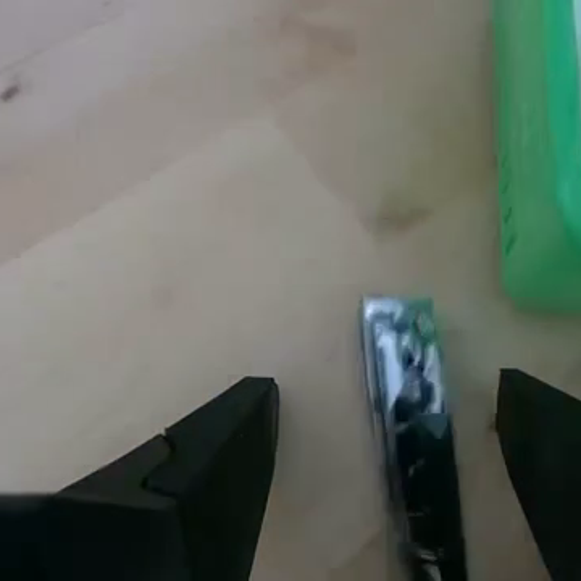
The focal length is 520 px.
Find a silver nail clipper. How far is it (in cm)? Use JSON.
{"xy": [401, 333], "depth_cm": 10.5}
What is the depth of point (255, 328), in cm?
11.0
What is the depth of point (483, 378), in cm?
11.0
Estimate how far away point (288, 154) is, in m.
0.119
